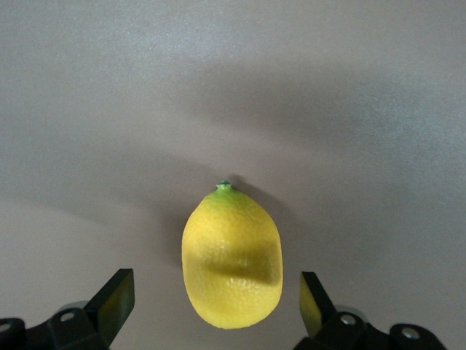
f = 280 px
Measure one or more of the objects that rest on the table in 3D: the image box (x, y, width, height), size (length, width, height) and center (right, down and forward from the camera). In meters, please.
- yellow lemon: [182, 181, 101, 148], [0.070, 0.057, 0.061], [0.000, 0.044, 0.177] m

